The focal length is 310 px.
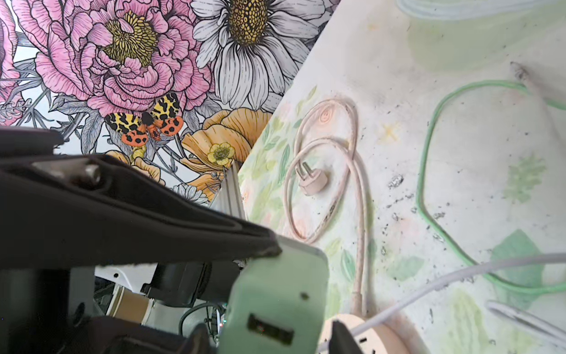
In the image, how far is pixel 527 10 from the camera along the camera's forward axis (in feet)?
0.85

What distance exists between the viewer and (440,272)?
249mm

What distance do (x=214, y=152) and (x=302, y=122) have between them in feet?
0.99

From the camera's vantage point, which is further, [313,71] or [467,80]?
[313,71]

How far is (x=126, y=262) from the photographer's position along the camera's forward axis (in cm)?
7.9

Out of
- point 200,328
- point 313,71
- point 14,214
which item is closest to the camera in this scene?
point 14,214

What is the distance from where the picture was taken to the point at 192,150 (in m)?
0.70

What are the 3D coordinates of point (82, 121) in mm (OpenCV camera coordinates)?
(-416, -108, 613)

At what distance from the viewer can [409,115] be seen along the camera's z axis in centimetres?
32.8

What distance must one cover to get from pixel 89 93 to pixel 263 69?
0.35 m

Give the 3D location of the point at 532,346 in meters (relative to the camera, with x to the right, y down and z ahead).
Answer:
(0.146, 0.092, 0.191)

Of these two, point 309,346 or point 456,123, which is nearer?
point 309,346

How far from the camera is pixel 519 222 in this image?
216 mm

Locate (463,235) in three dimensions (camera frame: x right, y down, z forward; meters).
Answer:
(0.137, 0.041, 0.243)

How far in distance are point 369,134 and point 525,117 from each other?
15.6 cm

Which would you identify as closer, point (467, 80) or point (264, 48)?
point (467, 80)

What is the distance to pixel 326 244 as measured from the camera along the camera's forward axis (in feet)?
1.21

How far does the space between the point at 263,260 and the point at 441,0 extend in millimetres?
376

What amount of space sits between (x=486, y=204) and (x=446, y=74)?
0.13 metres

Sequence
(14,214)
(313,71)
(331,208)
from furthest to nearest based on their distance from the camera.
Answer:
(313,71), (331,208), (14,214)

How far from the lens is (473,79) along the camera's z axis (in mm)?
281

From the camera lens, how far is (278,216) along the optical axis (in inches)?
18.99

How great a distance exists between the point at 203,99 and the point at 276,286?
0.62 metres
